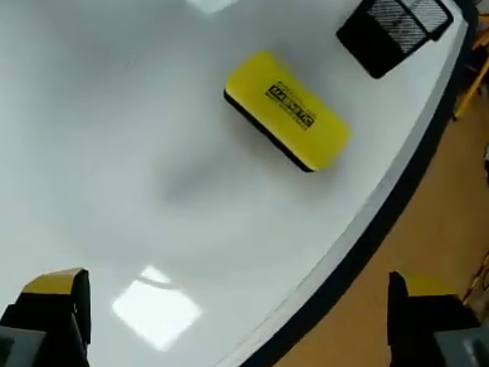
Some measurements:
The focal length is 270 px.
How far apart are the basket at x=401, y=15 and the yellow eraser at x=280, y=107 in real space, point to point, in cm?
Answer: 14.2 cm
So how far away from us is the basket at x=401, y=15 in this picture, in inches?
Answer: 6.9 in
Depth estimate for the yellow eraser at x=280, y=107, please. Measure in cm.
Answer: 20.9 cm
